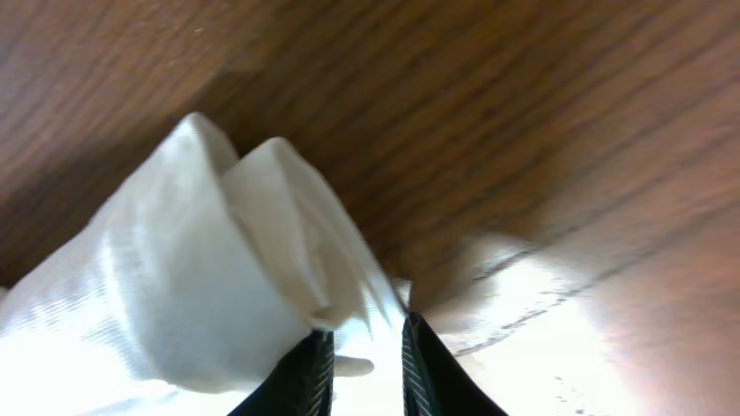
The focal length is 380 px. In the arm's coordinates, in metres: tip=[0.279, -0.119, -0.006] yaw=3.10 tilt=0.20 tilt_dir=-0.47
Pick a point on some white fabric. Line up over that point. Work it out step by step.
White fabric: pixel (216, 261)
Where the gripper would land: (367, 338)
Error right in the image ≈ -0.026 m
Error up in the image ≈ 0.029 m
Image right, in the arm's axes = (cos(yaw), sin(yaw)) = (cos(3.10), sin(3.10)) = (-0.999, 0.042)
Image up, in the arm's axes = (-sin(yaw), cos(yaw)) = (-0.042, -0.999)
Move = error right × image right + error up × image up = -0.026 × (-0.999, 0.042) + 0.029 × (-0.042, -0.999) = (0.025, -0.030) m
New position = tip + move = (0.279, -0.119) + (0.025, -0.030) = (0.304, -0.149) m
Distance to move = √(0.025² + (-0.030)²) = 0.039 m
Lined up before moving (within 0.02 m)? 0.039 ≥ 0.02, so no
